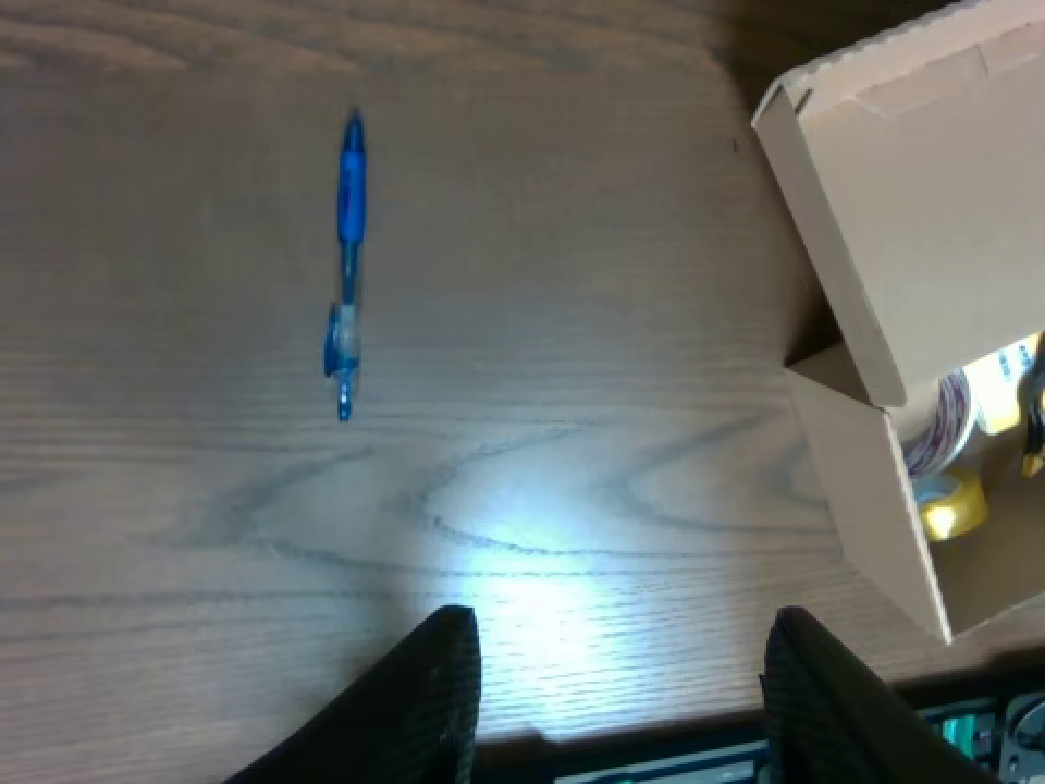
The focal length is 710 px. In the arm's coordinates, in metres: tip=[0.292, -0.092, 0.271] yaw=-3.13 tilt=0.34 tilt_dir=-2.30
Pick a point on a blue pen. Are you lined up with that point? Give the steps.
Blue pen: pixel (342, 327)
Going straight down, the gripper lands at: (487, 345)
Gap right in the picture ≈ -0.070 m
Gap up in the picture ≈ 0.012 m
Picture right, in the arm's axes = (cos(yaw), sin(yaw)) = (cos(-3.13), sin(-3.13)) = (-1.000, -0.012)
Picture up, in the arm's axes = (-sin(yaw), cos(yaw)) = (0.012, -1.000)
Move = gap right × picture right + gap up × picture up = -0.070 × (-1.000, -0.012) + 0.012 × (0.012, -1.000) = (0.070, -0.011) m
New position = tip + move = (0.292, -0.092) + (0.070, -0.011) = (0.362, -0.103) m
Length of the move = √(0.070² + (-0.011)²) = 0.071 m
Lined up (within 0.02 m)? 0.071 ≥ 0.02, so no
